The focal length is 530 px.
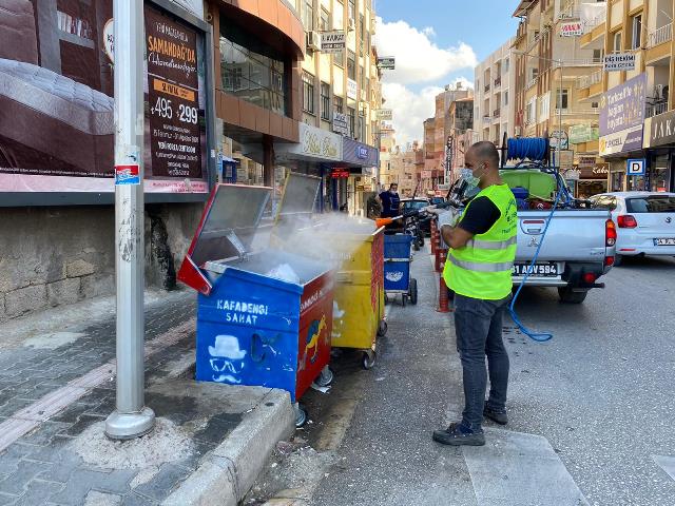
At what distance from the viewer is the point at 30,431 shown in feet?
10.3

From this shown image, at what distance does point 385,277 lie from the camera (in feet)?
25.2

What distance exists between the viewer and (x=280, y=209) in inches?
188

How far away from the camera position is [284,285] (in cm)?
351

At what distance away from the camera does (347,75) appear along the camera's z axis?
104 feet

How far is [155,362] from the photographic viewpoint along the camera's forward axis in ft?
14.5

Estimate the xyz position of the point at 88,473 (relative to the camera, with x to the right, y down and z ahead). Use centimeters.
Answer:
(-126, 112, 270)

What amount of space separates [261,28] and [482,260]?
1342 centimetres

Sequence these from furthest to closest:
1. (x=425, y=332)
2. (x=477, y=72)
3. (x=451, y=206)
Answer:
1. (x=477, y=72)
2. (x=451, y=206)
3. (x=425, y=332)

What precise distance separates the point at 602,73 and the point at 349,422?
1208 inches

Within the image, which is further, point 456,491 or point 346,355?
point 346,355

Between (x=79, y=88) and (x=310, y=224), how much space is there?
2835mm

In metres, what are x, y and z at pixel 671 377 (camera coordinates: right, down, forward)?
(3.00, 1.12, 4.78)

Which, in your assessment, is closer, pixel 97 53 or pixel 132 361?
pixel 132 361

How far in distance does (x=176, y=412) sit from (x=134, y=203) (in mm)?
1360

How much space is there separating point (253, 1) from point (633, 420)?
488 inches

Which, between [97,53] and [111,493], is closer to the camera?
[111,493]

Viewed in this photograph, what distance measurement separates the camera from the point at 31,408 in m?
3.44

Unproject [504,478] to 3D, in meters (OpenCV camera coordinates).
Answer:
(0.97, 1.31, 3.10)

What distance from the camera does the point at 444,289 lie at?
7.52m

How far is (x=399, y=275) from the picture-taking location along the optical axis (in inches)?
302

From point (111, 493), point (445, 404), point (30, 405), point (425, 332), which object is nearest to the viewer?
point (111, 493)

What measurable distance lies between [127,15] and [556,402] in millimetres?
4014
